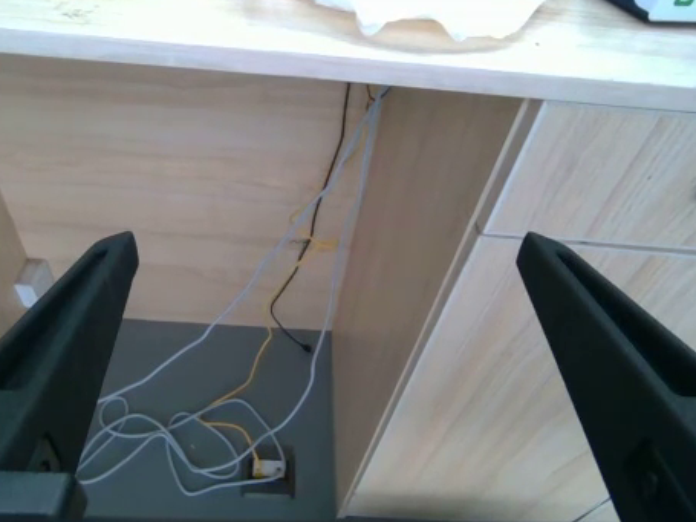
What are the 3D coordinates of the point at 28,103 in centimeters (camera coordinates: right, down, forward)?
(-58.0, -28.7, 88.0)

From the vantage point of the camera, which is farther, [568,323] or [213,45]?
[213,45]

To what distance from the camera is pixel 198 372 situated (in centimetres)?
125.2

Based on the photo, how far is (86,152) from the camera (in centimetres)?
95.8

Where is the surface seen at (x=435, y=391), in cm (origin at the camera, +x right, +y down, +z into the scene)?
(10.4, 15.6, 62.7)

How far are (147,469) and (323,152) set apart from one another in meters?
0.785

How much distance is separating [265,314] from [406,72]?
106.5 centimetres

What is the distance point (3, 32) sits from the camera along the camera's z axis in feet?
0.873

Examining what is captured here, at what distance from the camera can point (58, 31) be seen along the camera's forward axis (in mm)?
296

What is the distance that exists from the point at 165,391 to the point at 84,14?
1.038m

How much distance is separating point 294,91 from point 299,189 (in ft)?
0.689

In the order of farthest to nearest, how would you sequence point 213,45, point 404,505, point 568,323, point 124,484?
1. point 124,484
2. point 404,505
3. point 213,45
4. point 568,323

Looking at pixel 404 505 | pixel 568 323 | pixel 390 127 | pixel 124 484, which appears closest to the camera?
pixel 568 323

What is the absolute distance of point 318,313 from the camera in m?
1.329

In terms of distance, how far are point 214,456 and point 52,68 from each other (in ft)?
2.803

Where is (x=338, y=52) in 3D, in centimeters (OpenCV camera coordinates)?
(-0.6, -13.3, 33.0)

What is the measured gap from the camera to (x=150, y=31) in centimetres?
32.6

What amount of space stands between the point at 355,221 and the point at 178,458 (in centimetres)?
66.0

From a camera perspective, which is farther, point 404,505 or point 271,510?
point 271,510

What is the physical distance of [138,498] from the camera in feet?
3.452

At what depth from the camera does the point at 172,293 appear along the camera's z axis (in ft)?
4.153

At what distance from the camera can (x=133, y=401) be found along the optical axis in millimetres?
1181
